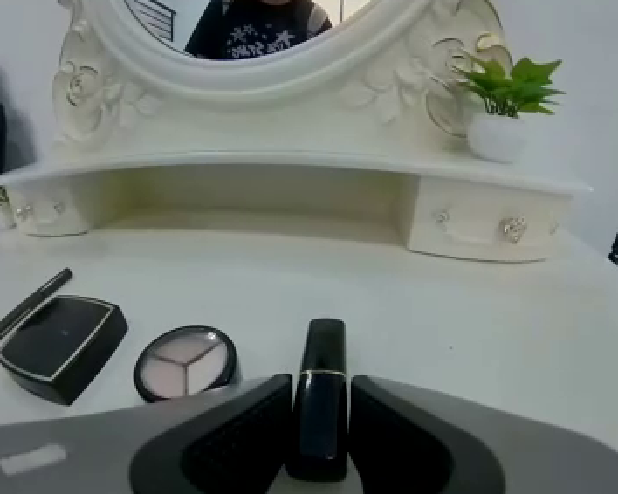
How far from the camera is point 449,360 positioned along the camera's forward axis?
0.432ft

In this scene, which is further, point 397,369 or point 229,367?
point 397,369

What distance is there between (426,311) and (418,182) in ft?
0.37

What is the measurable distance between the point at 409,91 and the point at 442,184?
141mm

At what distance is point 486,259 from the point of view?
0.22 meters

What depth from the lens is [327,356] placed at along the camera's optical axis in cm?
11.2

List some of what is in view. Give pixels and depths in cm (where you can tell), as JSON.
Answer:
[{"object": "lipstick", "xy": [322, 384], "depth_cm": 10.1}, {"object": "pencil", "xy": [9, 320]}, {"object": "compact", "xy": [60, 341]}]

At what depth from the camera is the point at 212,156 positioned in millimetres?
218

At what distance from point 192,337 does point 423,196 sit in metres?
0.20

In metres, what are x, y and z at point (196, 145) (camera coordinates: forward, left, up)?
(0.324, 0.149, 0.133)

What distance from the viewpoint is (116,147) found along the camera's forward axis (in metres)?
0.33

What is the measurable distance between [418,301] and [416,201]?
0.09 metres

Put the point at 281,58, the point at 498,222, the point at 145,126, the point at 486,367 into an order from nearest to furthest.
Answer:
1. the point at 486,367
2. the point at 498,222
3. the point at 281,58
4. the point at 145,126

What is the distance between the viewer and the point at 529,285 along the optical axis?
0.621 ft

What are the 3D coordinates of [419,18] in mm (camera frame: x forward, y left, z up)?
(223, -118, 254)

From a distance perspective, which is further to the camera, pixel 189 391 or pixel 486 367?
pixel 486 367

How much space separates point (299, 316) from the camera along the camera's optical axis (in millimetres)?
167

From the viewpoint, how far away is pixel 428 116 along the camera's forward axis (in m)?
0.27
